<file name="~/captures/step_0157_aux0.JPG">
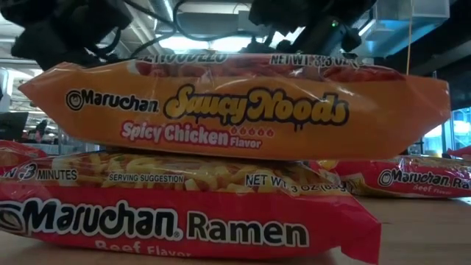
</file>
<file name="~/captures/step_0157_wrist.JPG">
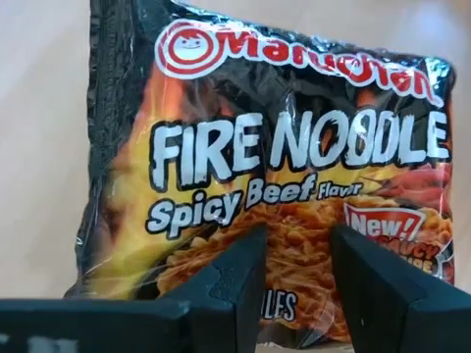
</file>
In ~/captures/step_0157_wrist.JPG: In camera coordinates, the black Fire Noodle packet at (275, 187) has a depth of 9 centimeters.
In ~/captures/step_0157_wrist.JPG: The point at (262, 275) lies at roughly 9 centimeters from the camera.
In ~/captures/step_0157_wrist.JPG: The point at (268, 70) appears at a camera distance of 9 centimeters.
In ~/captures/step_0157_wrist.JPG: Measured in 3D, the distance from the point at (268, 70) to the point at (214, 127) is 2 centimeters.
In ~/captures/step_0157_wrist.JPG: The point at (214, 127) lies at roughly 9 centimeters from the camera.
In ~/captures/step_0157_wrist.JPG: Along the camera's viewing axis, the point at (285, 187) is 9 centimeters out.
